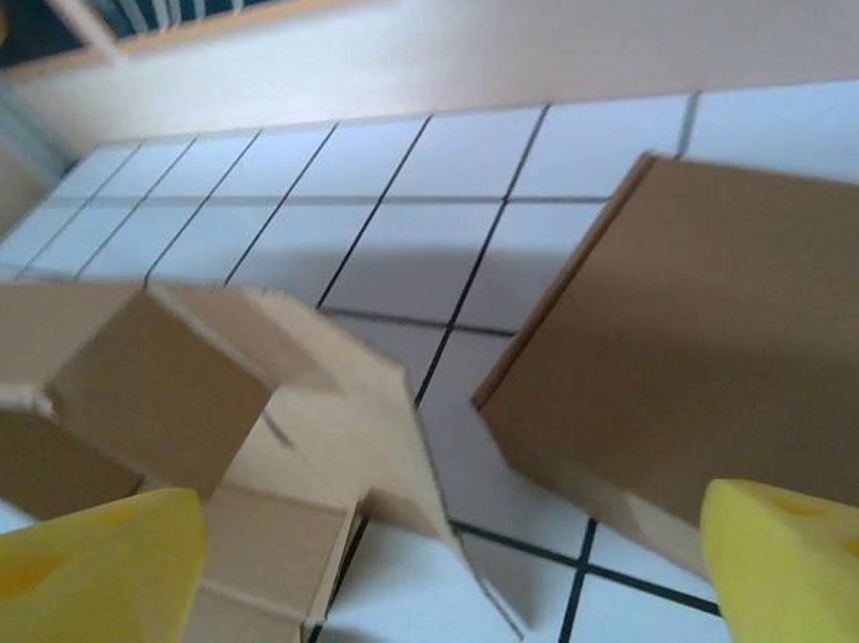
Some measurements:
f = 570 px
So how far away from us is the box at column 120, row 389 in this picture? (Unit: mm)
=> It's roughly 157 mm from the lens.
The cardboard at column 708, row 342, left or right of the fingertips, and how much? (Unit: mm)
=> Should be 94 mm to the right.
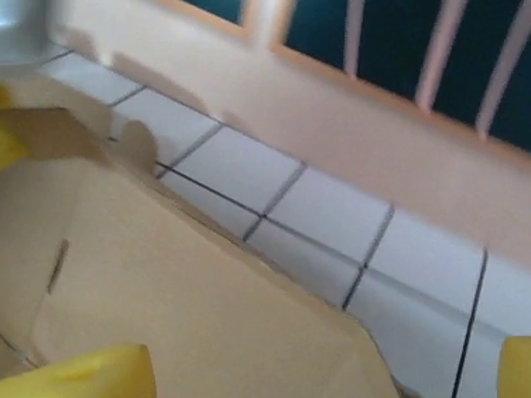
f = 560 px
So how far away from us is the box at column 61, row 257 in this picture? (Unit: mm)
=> It's roughly 285 mm from the lens.
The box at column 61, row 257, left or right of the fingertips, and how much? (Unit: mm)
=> Should be 130 mm to the left.
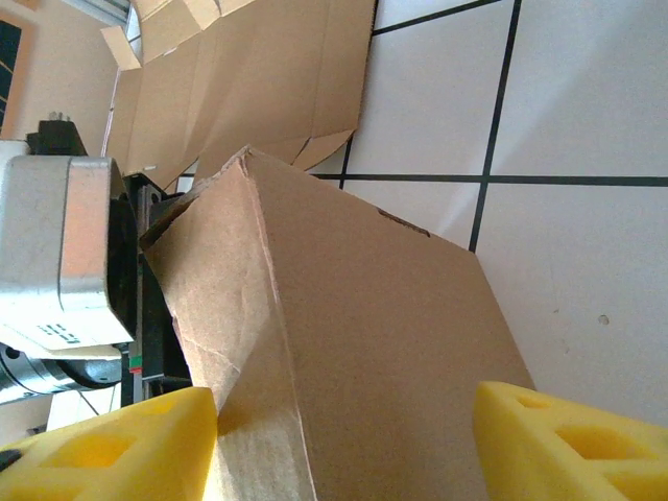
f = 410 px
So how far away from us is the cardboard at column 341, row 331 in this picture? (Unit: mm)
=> It's roughly 96 mm from the lens.
